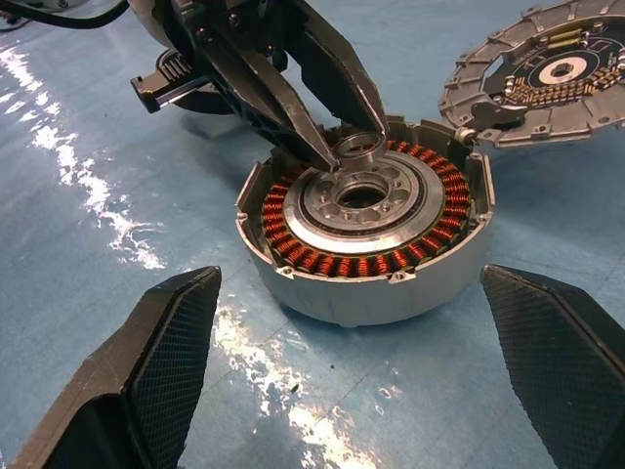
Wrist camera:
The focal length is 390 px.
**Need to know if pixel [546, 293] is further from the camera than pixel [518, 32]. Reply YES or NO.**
NO.

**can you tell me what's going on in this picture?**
a dark robotic gripper holds a small metal ring over an open round motor with copper windings on a shiny blue surface, with another round part holding a circuit board nearby and two textured gripper fingers in the foreground.

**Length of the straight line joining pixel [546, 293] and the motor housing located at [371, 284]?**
4.8 cm.

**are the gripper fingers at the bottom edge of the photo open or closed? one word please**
open

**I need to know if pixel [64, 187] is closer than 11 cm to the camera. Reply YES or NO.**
NO.

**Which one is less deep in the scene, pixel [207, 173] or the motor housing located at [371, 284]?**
The motor housing located at [371, 284].

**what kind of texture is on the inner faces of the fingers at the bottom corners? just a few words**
a fine ridged grid texture

